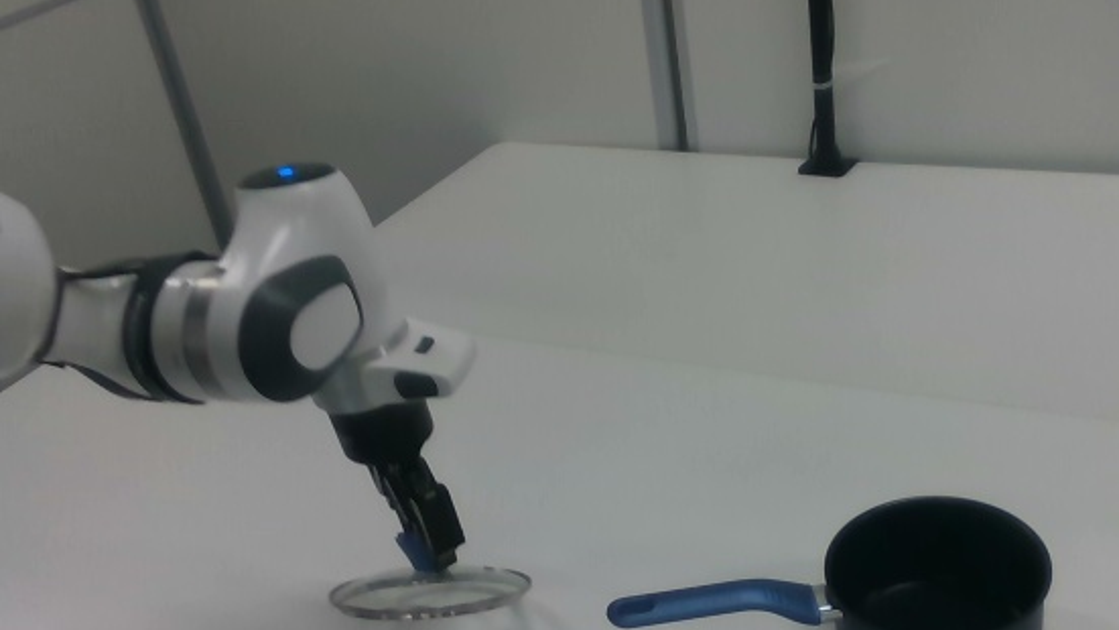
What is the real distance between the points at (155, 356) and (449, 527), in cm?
27.1
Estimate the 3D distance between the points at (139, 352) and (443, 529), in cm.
27.8
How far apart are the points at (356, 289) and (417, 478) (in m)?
0.17
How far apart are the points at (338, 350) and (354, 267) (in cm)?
6.9
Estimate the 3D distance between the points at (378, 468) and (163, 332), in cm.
24.0
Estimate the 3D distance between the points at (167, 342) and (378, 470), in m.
0.24
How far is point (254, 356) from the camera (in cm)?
79.6
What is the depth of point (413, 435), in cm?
96.5
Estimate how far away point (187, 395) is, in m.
0.84
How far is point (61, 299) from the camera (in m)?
0.78
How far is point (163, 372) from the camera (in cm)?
82.7
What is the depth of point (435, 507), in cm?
96.5
